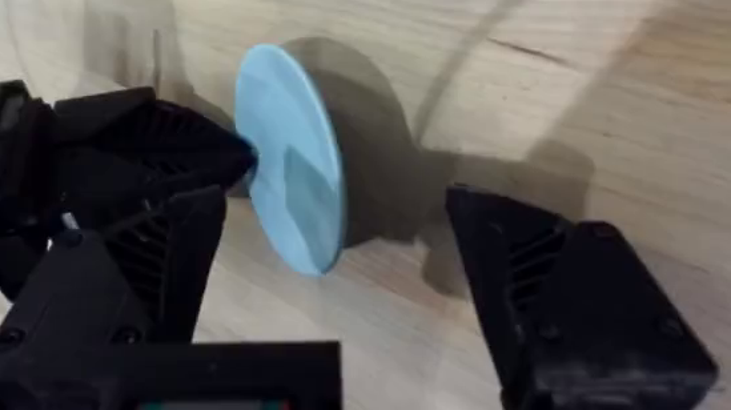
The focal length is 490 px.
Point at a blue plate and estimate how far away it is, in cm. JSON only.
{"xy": [282, 123], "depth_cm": 23.2}
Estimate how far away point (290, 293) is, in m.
0.300
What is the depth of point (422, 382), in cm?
26.6
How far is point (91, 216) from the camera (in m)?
0.222
